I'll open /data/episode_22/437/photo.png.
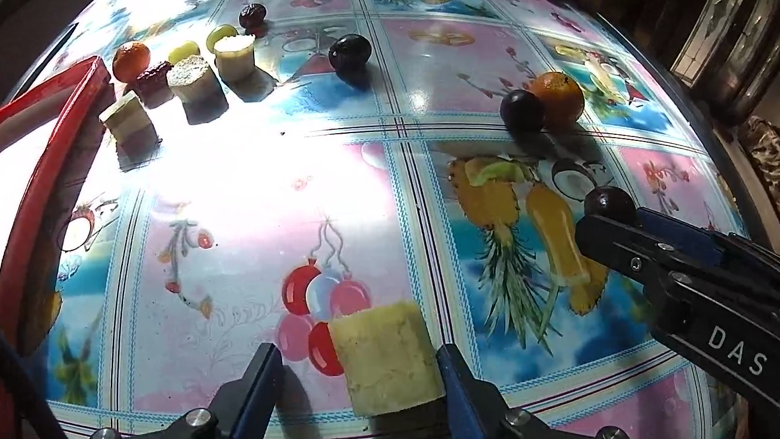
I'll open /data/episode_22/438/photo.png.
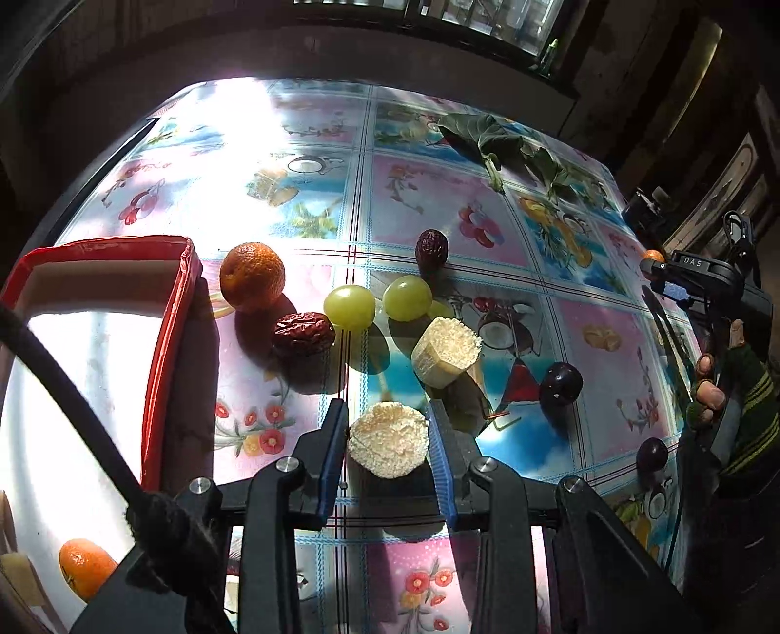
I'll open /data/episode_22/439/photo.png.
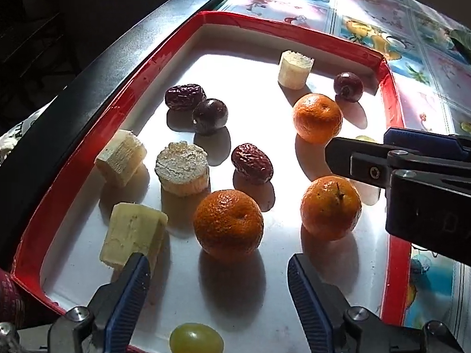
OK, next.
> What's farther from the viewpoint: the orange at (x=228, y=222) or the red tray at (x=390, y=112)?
The red tray.
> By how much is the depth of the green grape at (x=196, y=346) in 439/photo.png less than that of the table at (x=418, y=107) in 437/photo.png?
6.9cm.
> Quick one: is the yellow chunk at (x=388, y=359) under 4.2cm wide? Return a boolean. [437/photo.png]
True
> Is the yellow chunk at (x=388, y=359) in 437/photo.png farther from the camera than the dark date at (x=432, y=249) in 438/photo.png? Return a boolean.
False
